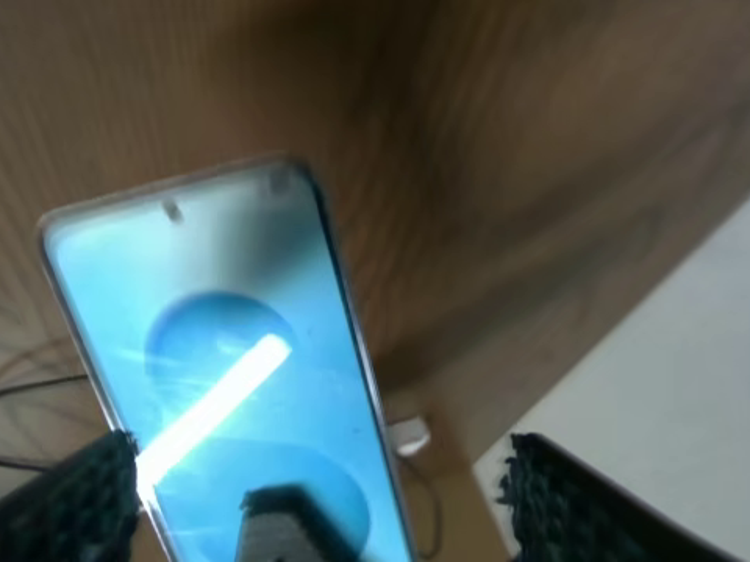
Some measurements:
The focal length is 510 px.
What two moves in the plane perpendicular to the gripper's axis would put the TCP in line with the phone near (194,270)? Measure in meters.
left by 0.028m, up by 0.023m
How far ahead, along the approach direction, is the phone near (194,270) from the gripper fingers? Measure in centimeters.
~3.5cm
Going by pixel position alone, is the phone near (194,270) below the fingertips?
no
